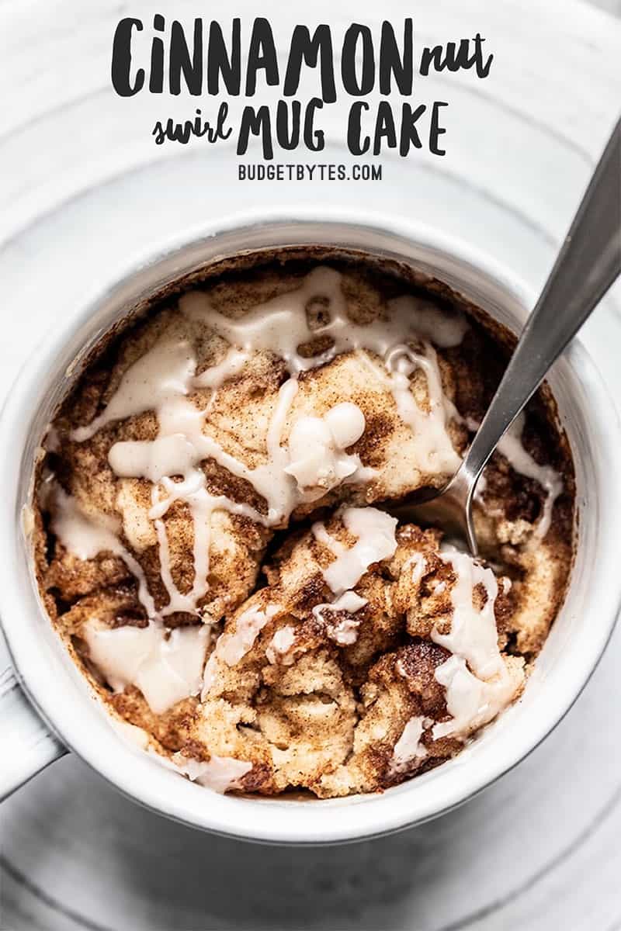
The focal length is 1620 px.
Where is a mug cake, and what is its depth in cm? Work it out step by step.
Location: (299, 525)
Edges: (258, 257), (340, 793)
Size in pixels = √((340 − 258)² + (793 − 257)²) = 542 px
True size ≈ 8.1 cm
Depth = focal length × true size / size in pixels = 1620 × 8.1 / 542 = 24.2 cm
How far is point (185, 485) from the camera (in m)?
0.240
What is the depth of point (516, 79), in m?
0.262
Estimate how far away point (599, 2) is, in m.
0.263
